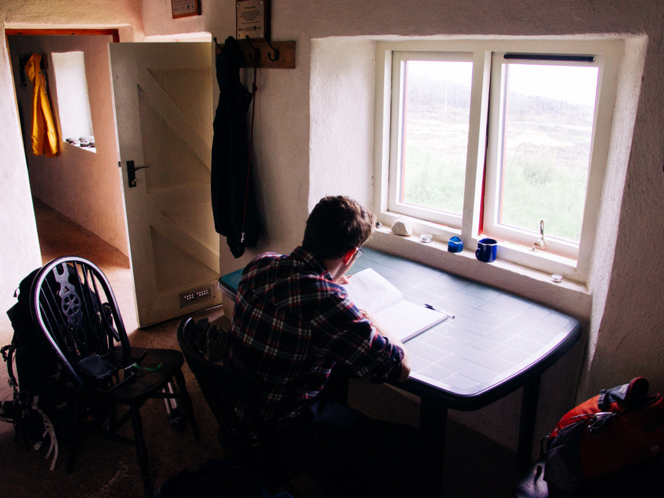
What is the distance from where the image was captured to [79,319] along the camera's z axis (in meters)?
2.38

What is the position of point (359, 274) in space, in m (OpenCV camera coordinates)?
(0.11, 0.10, 2.37)

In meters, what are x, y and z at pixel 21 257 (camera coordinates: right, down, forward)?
(-2.03, 0.06, 3.79)

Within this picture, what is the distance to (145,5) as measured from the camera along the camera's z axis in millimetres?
3732

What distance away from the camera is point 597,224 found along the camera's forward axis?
7.09 feet

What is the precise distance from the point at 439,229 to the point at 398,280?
408 mm

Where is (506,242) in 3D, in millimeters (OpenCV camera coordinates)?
(761, -27, 2527)

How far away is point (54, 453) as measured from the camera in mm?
2445

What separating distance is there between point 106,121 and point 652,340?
14.3ft

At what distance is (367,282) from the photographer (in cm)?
230

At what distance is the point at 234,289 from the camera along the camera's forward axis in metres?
2.37

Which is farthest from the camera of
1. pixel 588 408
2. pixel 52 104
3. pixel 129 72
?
pixel 52 104

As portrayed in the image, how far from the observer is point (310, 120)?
9.02 ft

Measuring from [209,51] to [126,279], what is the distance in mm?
1933

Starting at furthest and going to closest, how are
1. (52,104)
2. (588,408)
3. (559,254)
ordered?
1. (52,104)
2. (559,254)
3. (588,408)

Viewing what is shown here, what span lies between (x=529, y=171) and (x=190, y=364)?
1.59 metres

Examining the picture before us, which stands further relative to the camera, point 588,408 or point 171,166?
point 171,166

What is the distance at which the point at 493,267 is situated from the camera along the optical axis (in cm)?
242

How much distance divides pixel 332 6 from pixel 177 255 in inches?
73.9

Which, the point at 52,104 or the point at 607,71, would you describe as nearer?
the point at 607,71

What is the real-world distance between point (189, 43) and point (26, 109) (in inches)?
155

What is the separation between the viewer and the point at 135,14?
149 inches

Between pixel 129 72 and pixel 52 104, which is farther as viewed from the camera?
pixel 52 104
